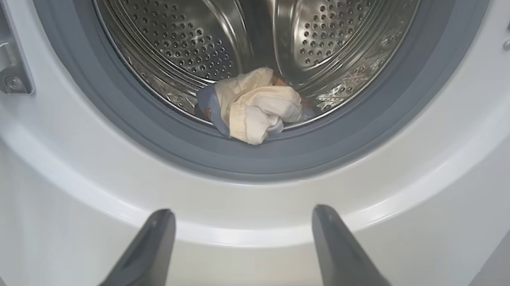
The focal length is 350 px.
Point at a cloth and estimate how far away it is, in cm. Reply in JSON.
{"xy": [248, 104], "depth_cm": 37.6}
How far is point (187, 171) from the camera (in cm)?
32.6
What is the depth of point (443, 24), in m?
0.260
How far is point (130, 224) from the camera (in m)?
0.338
